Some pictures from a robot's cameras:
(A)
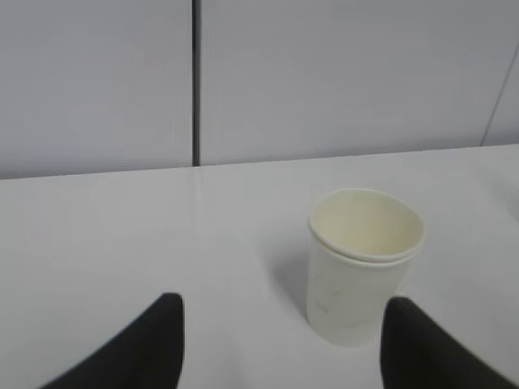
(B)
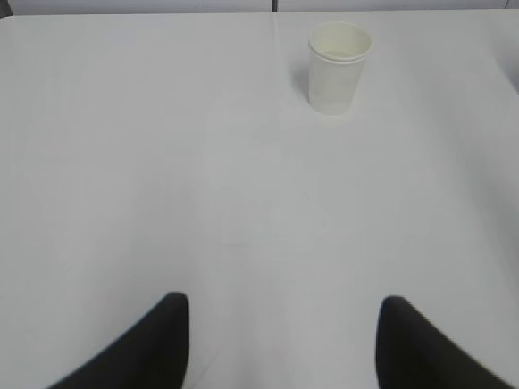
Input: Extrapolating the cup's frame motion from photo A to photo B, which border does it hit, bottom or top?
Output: top
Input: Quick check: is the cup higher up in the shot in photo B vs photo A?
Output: yes
